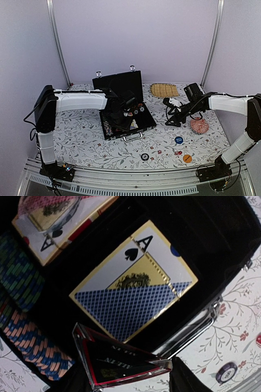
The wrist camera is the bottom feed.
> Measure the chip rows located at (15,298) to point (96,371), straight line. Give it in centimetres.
9.1
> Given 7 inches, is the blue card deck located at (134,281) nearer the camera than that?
Yes.
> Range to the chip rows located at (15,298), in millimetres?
97
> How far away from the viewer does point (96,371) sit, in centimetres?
8.6
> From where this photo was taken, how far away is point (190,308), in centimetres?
10.7
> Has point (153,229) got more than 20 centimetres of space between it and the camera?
No.
